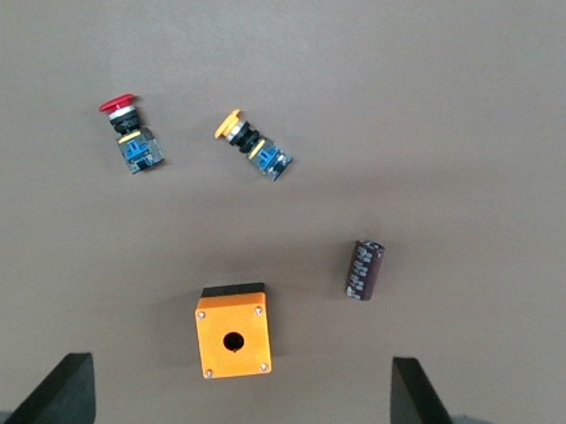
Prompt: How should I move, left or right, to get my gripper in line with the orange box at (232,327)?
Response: Left.

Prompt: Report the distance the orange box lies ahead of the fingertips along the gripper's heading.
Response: 0.34 metres.

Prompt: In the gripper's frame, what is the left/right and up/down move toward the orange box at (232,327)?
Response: 0.04 metres left, 0.13 metres down.

